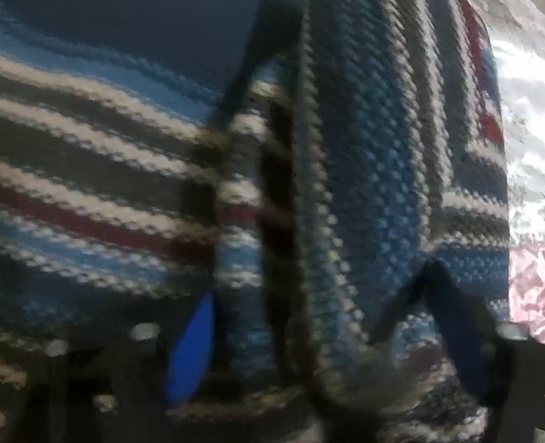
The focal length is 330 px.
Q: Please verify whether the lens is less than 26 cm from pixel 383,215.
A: Yes.
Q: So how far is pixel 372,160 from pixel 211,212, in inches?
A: I get 2.6 in.
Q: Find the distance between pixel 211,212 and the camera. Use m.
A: Maybe 0.132 m.
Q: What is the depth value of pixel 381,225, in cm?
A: Estimated at 10.6 cm.
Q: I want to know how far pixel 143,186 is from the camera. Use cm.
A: Roughly 12.4 cm from the viewpoint.
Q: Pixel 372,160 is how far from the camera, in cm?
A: Close to 10.7 cm.
